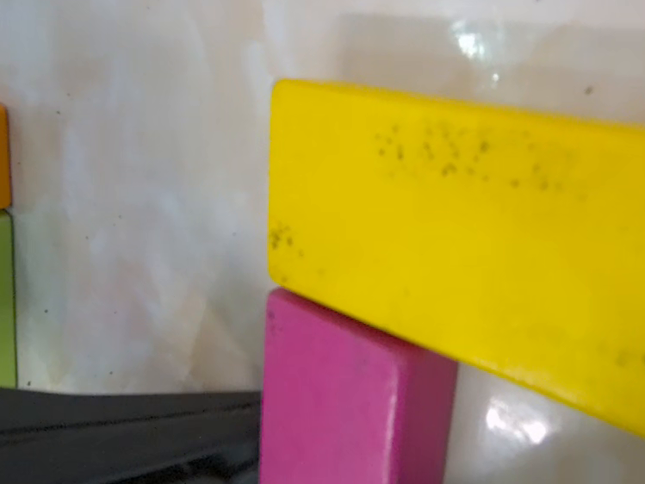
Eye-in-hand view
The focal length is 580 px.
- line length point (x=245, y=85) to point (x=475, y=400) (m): 0.071
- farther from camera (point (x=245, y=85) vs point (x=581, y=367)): point (x=245, y=85)
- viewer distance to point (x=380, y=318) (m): 0.080
